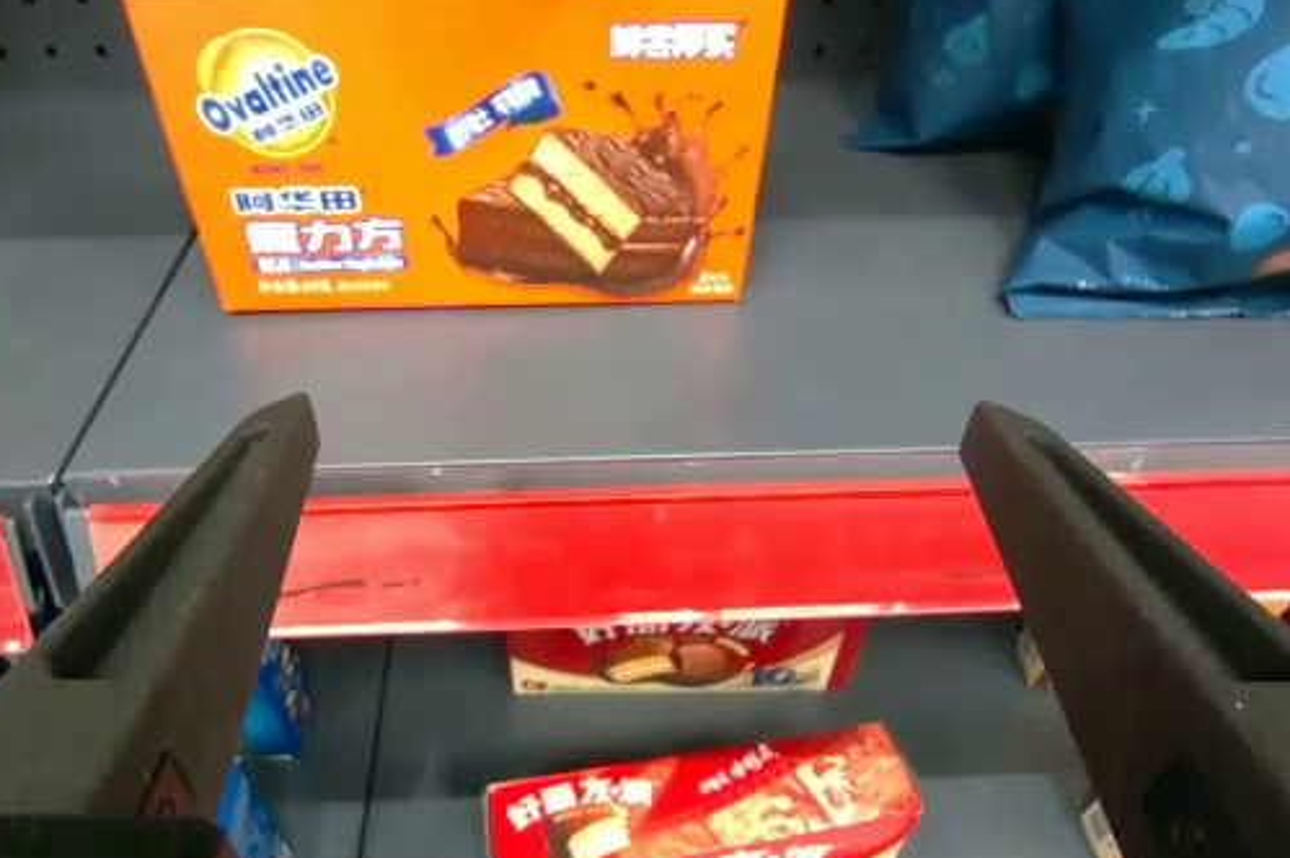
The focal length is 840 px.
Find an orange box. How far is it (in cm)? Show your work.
Position in the image: (453, 146)
Endpoints: (171, 148), (763, 148)
Size in pixels = 763 - 171 = 592 px
Real size ≈ 18.0 cm
Distance from the camera = focal length * real size / size in pixels = 840 * 18.0 / 592 = 25.5 cm
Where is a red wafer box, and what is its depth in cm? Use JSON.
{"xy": [771, 823], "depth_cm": 48.1}
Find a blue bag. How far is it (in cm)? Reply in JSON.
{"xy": [1229, 192], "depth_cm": 26.2}
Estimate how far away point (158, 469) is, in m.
0.234
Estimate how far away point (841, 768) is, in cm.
50.2
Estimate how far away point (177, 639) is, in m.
0.079
